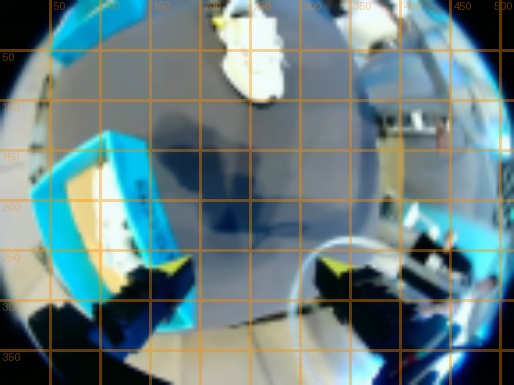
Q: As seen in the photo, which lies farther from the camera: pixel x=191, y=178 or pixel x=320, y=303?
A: pixel x=320, y=303
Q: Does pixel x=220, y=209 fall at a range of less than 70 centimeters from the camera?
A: Yes.
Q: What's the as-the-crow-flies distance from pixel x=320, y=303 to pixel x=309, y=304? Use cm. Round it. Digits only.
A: 22
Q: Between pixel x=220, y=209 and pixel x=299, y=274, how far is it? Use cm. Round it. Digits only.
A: 31
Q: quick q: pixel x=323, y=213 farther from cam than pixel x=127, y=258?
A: Yes.
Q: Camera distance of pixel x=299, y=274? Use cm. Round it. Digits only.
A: 46
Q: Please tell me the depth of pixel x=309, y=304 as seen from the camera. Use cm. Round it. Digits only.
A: 158
